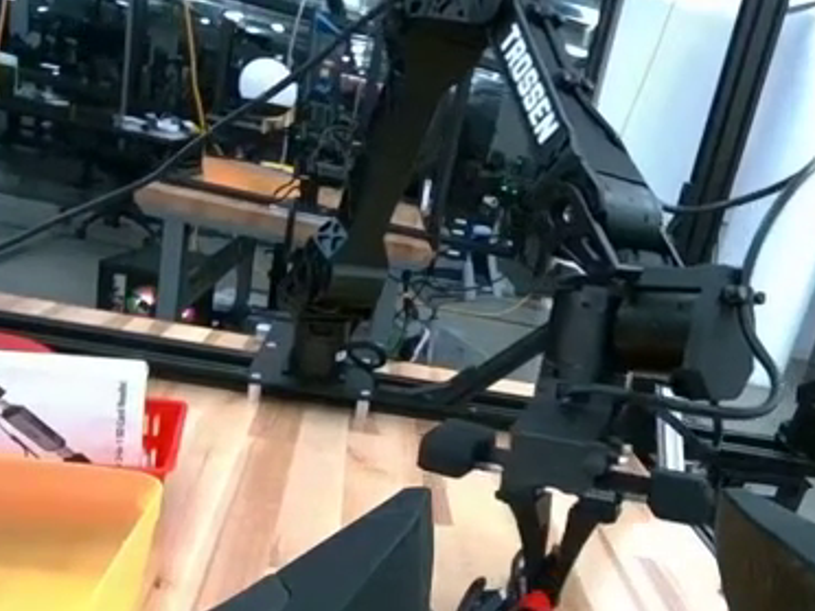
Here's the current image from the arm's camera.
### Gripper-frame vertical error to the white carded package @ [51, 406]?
down 9.4cm

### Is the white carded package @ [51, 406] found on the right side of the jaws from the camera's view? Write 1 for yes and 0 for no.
0

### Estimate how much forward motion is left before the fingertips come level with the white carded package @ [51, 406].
30.0cm

